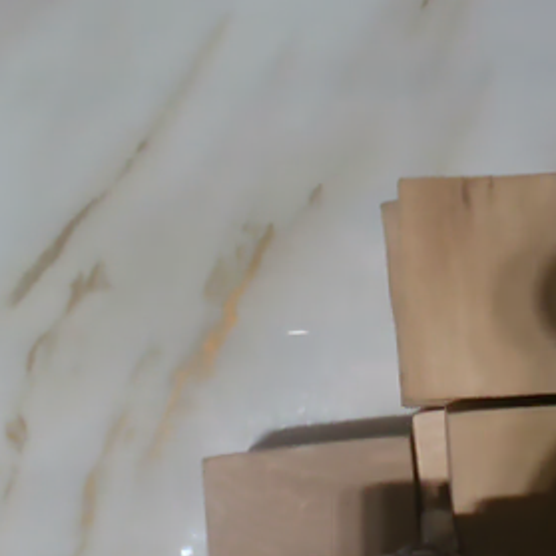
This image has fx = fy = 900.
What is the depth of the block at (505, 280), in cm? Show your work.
True size ≈ 4.8 cm
Endpoints: (497, 178), (515, 395)
Size in pixels = √((515 - 497)² + (395 - 178)²) = 218 px
Depth = focal length × true size / size in pixels = 900 × 4.8 / 218 = 19.8 cm
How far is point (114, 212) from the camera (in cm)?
31.3
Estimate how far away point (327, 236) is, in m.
0.311
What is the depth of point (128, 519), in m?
0.303
